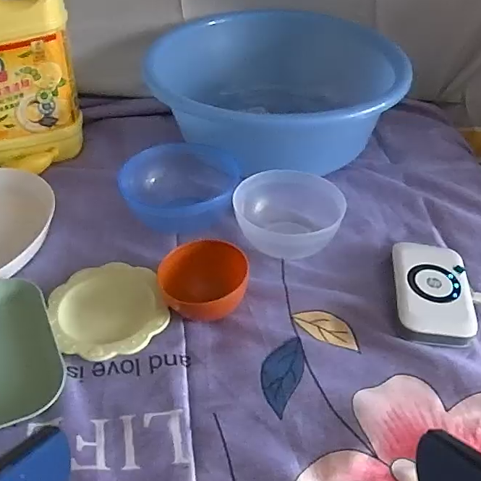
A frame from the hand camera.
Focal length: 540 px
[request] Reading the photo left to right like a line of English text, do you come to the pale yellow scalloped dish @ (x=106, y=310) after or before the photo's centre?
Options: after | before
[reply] before
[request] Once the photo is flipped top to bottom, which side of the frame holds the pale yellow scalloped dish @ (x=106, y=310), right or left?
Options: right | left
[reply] left
